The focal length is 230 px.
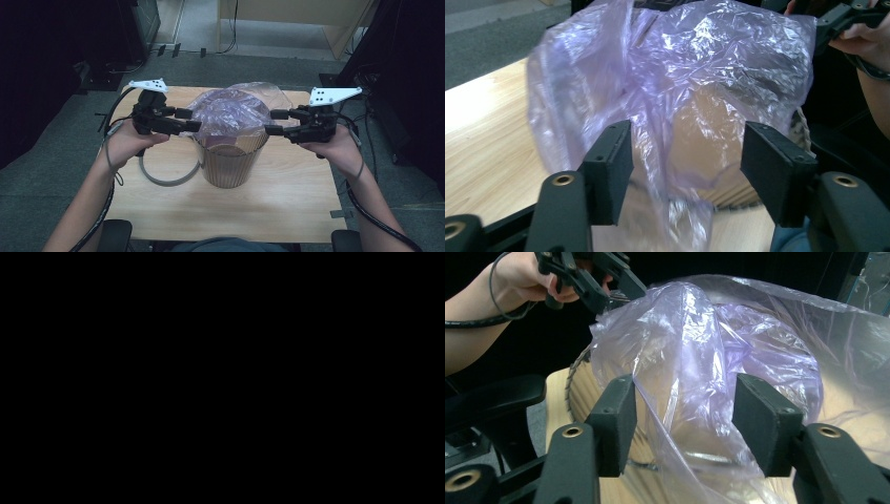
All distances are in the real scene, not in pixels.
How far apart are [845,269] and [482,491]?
1594 millimetres

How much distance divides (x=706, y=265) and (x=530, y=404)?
1221mm

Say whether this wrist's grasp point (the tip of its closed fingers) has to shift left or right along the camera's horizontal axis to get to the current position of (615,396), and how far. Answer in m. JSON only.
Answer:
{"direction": "left", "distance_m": 0.027}

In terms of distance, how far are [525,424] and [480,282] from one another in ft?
1.057

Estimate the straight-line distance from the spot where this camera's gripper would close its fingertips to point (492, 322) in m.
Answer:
0.363

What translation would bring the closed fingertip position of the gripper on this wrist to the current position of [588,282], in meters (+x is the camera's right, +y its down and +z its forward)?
(-0.081, -0.094, 0.095)

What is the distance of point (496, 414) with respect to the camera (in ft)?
1.410

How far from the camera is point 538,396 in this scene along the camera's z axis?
446 mm

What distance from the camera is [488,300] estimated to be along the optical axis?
32.2 cm

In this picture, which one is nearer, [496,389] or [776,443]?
[776,443]

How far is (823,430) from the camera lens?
0.215ft

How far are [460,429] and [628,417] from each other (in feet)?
1.652

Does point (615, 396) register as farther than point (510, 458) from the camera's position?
No

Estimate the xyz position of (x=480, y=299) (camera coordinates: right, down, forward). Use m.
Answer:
(-0.265, -0.111, 0.321)

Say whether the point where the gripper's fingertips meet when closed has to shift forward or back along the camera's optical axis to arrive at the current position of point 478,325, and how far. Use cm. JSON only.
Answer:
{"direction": "forward", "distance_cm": 22.6}

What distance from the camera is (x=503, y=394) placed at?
445 millimetres

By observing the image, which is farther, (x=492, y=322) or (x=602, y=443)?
(x=492, y=322)

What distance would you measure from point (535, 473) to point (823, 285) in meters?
1.628

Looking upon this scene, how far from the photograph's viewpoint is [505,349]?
1076mm

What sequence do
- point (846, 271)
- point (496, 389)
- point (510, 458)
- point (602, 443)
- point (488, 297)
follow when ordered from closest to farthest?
point (602, 443) < point (488, 297) < point (496, 389) < point (510, 458) < point (846, 271)

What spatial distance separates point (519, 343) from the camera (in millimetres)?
1086

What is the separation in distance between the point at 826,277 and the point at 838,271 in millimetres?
60

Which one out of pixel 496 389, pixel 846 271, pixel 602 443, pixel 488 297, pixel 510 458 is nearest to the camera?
pixel 602 443

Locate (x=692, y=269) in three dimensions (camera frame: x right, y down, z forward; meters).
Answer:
(0.143, -0.615, 1.290)

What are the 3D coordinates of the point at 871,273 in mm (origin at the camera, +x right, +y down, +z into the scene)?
(1164, -593, 1292)

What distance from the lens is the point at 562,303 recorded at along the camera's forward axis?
314 mm

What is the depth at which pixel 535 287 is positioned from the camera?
11.93 inches
